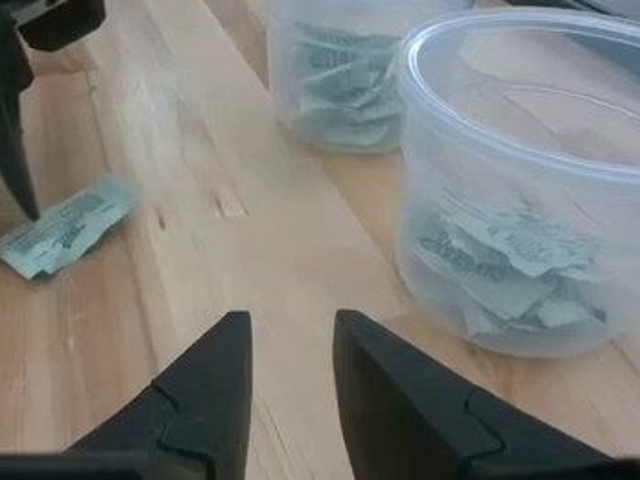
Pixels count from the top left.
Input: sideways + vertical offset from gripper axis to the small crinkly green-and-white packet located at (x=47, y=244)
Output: Left 8.7 centimeters, down 3.6 centimeters.
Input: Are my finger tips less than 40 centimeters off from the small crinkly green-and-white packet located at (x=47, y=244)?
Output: Yep.
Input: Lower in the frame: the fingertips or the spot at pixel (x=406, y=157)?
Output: The fingertips.
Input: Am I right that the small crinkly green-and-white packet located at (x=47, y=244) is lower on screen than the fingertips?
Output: Nope.
